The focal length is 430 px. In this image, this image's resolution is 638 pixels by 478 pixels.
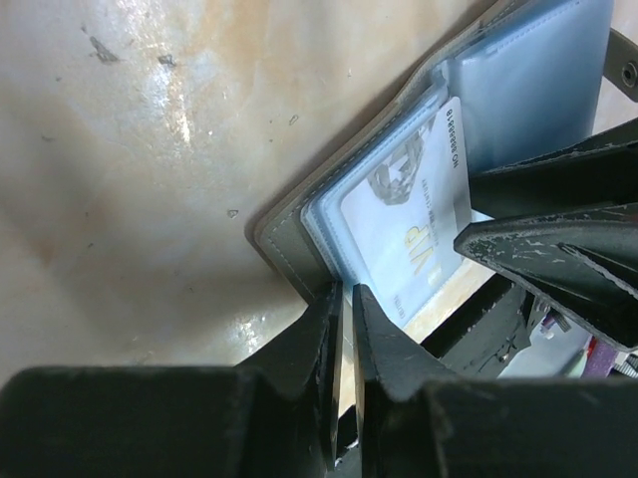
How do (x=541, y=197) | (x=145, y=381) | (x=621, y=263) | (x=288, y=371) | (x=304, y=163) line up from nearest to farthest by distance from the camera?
(x=145, y=381) → (x=288, y=371) → (x=304, y=163) → (x=621, y=263) → (x=541, y=197)

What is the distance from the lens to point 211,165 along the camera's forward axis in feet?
0.336

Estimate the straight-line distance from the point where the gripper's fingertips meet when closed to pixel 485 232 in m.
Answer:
0.056

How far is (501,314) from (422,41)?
241mm

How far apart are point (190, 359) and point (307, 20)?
3.76 inches

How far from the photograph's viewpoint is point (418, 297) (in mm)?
174

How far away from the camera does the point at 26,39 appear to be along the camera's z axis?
71 millimetres

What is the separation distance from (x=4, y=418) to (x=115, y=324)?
0.075 metres

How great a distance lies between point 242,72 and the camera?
0.097 m

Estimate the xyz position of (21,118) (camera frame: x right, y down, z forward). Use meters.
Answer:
(-0.050, -0.020, 0.075)

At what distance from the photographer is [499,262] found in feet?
0.528

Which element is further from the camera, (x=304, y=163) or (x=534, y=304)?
(x=534, y=304)

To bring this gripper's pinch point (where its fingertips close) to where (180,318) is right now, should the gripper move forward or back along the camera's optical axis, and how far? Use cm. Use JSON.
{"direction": "back", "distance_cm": 3.3}

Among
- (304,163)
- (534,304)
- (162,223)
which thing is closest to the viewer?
(162,223)

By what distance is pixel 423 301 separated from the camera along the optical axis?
0.584 ft

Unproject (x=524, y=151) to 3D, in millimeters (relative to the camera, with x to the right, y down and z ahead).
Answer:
(83, -35, 169)

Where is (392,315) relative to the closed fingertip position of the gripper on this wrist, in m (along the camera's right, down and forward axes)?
(0.020, 0.010, 0.018)

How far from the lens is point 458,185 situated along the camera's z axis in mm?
158

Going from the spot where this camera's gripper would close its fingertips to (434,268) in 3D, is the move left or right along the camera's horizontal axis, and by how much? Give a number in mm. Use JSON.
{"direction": "right", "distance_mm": 38}

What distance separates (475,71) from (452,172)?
35 millimetres

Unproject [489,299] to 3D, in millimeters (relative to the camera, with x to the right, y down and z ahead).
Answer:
(120, 42, 295)

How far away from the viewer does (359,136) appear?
0.129 m

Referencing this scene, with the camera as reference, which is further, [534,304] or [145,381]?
[534,304]

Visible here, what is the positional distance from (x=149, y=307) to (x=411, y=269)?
0.308 feet

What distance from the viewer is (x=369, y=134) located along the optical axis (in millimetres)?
129

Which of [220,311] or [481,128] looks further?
[481,128]

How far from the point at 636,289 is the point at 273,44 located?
0.144 meters
